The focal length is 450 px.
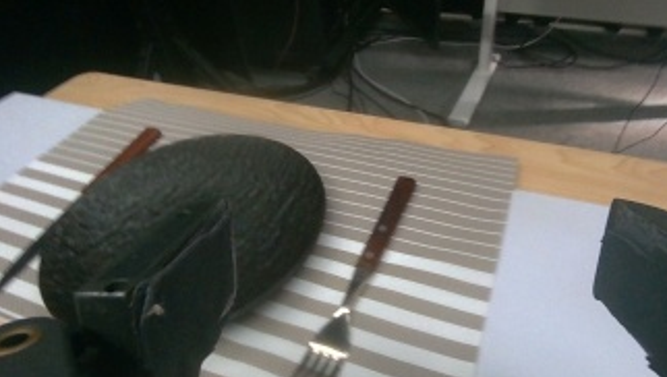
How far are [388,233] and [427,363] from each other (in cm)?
10.1

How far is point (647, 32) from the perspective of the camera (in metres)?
1.768

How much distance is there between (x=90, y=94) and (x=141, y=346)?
62.7 centimetres

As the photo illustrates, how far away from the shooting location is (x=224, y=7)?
152.0 centimetres

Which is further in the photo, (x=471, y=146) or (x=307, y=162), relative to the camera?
(x=471, y=146)

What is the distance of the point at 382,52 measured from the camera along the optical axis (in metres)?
1.925

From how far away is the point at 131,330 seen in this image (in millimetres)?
63

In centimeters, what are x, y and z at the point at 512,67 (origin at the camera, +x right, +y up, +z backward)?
(70.0, 47.3, -171.1)

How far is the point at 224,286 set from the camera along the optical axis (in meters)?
0.087

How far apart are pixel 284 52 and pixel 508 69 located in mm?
854

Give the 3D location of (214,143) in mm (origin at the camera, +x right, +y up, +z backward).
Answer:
(-106, 40, -418)

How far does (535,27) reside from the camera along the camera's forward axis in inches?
74.92

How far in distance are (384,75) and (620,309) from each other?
5.789 ft

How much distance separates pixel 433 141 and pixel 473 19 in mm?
1839

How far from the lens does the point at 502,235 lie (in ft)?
1.065

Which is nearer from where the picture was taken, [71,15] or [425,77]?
[71,15]

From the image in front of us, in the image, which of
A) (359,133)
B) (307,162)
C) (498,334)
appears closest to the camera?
(498,334)

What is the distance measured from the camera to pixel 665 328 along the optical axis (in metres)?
0.072

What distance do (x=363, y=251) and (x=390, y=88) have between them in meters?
1.468

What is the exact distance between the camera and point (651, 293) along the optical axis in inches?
2.97

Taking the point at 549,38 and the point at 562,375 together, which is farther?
the point at 549,38

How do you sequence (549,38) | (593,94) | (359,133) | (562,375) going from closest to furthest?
(562,375) < (359,133) < (593,94) < (549,38)

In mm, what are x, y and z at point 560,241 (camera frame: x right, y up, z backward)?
(165, -38, -314)
